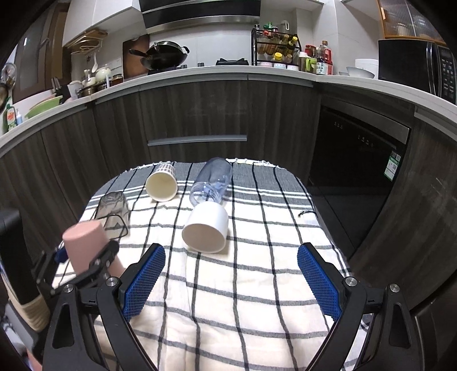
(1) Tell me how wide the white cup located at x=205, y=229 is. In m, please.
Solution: Approximately 0.061 m.
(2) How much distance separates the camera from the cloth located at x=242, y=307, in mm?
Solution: Approximately 198 mm.
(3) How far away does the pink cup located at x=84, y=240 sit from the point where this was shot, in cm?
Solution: Approximately 13.7 cm.
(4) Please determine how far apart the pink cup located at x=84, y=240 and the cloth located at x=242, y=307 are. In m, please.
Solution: Approximately 0.208 m.
